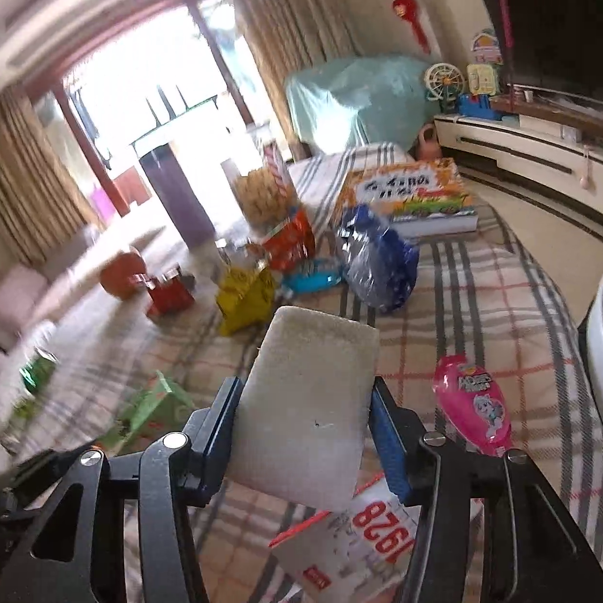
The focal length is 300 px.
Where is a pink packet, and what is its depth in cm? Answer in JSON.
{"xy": [473, 410], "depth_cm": 12.6}
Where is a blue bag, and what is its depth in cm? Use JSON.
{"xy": [374, 264], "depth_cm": 19.6}
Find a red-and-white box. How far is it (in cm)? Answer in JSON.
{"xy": [353, 544], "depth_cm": 11.9}
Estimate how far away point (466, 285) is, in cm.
20.8
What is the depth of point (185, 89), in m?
2.774
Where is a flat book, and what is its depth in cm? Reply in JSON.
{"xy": [411, 199], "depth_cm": 30.0}
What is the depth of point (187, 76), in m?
2.655
